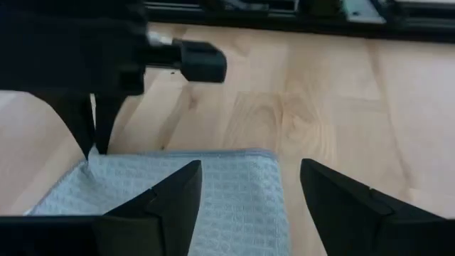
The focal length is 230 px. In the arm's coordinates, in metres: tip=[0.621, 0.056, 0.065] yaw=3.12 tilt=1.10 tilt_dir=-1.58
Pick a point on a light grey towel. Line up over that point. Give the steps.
Light grey towel: at (242, 226)
Spot straight below the gripper: (248, 218)
Gap right in the image ~ -0.004 m
Gap up in the image ~ -0.005 m
Image right, in the arm's axes = (cos(yaw), sin(yaw)) = (cos(3.12), sin(3.12)) = (-1.000, 0.022)
Image up, in the arm's axes = (-sin(yaw), cos(yaw)) = (-0.022, -1.000)
Move = gap right * image right + gap up * image up = -0.004 * (-1.000, 0.022) + (-0.005) * (-0.022, -1.000) = (0.004, 0.005) m
New position = tip + move = (0.621, 0.056) + (0.004, 0.005) = (0.625, 0.061) m
Length of the move = sqrt(0.004**2 + 0.005**2) = 0.006 m
Lined up before the move (within 0.02 m)? 0.006 < 0.02, so yes
